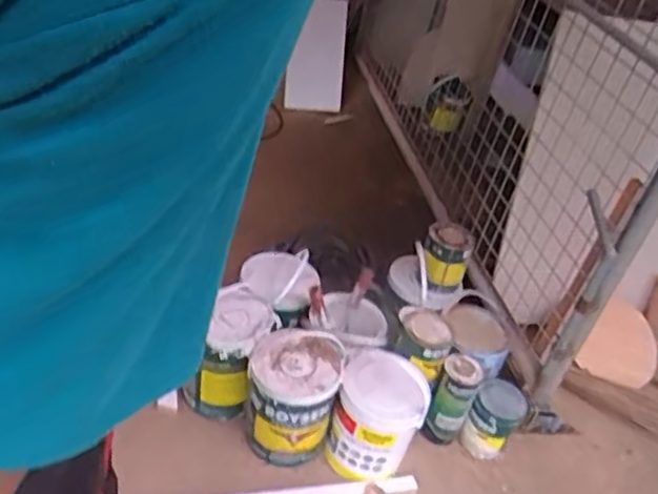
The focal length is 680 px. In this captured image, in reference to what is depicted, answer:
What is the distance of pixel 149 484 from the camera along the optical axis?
1.260 meters

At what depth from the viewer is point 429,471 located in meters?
1.417

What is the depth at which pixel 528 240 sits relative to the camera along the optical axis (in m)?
1.533

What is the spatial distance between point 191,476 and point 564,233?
89.5cm

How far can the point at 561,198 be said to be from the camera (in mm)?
1424

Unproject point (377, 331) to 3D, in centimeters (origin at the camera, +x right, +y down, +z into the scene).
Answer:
(10.7, 18.6, 148.5)

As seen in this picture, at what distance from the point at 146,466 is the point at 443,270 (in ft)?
2.482

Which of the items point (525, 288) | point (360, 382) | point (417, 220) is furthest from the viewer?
point (417, 220)

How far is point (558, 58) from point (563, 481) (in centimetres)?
92.5

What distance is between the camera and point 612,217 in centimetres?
127.3

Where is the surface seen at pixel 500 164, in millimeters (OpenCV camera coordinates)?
(427, -205, 1677)

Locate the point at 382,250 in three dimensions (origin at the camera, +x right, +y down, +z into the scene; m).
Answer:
(0.168, 0.012, 2.136)

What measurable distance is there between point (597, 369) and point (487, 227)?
43.4 cm

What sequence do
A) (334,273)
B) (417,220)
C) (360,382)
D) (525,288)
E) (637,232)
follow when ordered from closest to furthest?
(637,232), (360,382), (525,288), (334,273), (417,220)

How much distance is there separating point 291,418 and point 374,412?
0.527ft

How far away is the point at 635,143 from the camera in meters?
1.228

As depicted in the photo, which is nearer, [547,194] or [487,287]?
[547,194]

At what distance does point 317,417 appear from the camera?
127.7 cm

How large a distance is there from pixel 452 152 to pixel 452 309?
1.924 ft

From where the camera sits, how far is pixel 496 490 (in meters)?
1.408

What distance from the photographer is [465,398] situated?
1403mm

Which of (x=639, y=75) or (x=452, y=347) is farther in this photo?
(x=452, y=347)

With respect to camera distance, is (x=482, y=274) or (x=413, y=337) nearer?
(x=413, y=337)
